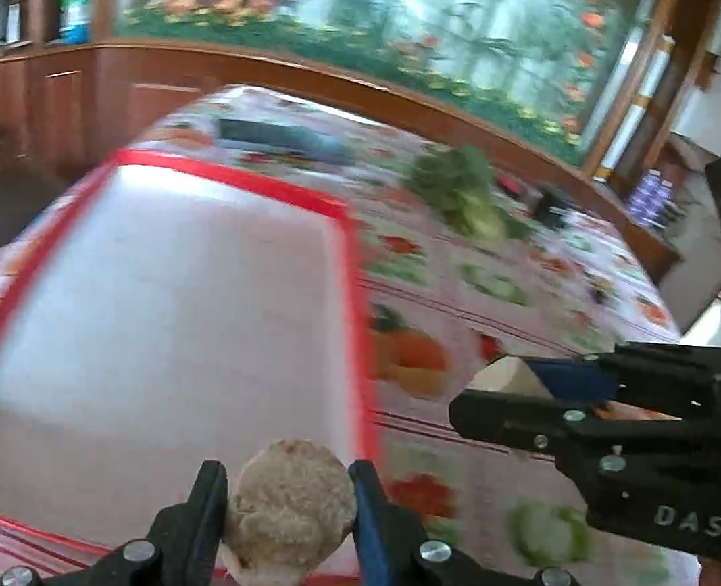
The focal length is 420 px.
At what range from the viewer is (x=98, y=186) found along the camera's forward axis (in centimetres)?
26.5

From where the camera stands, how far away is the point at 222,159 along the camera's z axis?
1.349ft

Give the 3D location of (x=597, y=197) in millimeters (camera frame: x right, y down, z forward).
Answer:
(923, -397, 1395)

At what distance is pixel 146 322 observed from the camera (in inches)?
8.46

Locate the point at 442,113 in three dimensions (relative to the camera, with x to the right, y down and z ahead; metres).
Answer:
(0.281, -0.584, 1.250)

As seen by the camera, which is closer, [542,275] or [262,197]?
[262,197]

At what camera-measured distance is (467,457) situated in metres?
0.236

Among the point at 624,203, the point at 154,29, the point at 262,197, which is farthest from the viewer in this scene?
the point at 624,203

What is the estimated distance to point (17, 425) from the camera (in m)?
0.138

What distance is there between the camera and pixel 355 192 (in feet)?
1.476

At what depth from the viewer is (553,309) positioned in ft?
1.384

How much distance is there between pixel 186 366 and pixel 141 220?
14.2cm

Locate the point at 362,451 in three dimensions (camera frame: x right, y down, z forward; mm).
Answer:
(2, 75, 188)

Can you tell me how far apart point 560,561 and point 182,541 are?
9.49 inches

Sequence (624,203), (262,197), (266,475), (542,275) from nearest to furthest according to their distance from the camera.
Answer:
(266,475) < (262,197) < (542,275) < (624,203)

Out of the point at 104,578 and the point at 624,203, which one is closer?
the point at 104,578

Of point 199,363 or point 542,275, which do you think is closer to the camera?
point 199,363

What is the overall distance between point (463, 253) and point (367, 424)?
275mm

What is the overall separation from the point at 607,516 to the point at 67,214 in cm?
31.1

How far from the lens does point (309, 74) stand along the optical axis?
114.7cm

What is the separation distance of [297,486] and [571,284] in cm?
50.4

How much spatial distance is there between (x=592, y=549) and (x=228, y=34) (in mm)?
1422

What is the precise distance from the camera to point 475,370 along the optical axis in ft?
0.980
